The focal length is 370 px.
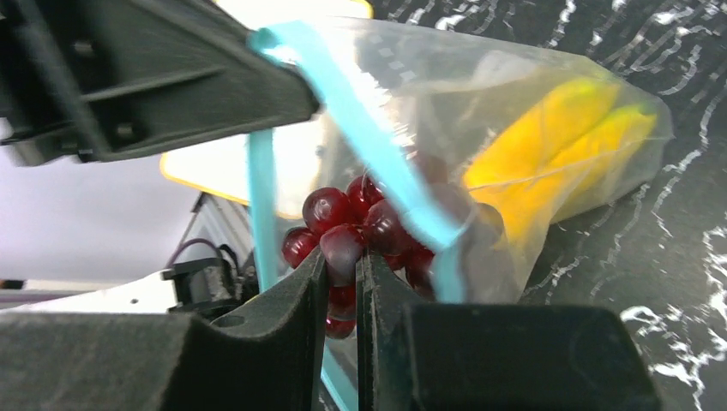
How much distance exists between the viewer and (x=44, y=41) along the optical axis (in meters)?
0.119

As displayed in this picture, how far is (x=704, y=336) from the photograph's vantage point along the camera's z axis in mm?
243

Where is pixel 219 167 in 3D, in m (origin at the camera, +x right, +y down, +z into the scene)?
(-0.188, -0.055, 0.484)

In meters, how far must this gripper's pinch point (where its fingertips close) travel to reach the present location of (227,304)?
0.298

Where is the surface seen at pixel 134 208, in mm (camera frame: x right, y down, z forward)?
(-400, -1, 643)

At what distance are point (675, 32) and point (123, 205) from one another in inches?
29.40

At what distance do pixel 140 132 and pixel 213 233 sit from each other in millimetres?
551

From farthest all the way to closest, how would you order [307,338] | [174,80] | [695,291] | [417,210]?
[695,291], [174,80], [417,210], [307,338]

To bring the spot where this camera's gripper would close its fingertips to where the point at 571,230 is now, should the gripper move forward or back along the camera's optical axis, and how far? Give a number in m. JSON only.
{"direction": "forward", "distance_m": 0.155}

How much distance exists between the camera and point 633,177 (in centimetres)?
27.9

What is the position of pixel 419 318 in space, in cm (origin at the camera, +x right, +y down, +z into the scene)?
(0.5, 1.0, 3.4)

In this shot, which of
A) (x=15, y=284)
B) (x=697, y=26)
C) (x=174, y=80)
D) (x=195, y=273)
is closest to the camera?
(x=174, y=80)

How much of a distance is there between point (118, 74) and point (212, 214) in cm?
57.5

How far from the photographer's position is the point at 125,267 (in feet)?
2.291

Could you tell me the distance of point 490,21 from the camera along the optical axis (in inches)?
15.38

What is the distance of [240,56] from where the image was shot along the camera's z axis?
0.420 feet

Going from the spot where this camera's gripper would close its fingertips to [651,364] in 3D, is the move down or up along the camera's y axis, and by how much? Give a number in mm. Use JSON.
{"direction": "down", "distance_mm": 91}

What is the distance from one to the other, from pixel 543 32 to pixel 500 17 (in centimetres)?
5.4

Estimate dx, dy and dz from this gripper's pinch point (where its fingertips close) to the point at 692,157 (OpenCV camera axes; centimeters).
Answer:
(24.5, -5.5, 11.6)

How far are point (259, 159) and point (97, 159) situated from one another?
6.1 centimetres

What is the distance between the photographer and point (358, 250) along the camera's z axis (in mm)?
130

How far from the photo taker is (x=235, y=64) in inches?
5.12

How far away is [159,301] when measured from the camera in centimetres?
38.0

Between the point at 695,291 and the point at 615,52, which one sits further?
the point at 615,52

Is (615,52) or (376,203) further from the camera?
(615,52)

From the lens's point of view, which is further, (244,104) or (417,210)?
(244,104)

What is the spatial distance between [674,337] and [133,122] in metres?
0.344
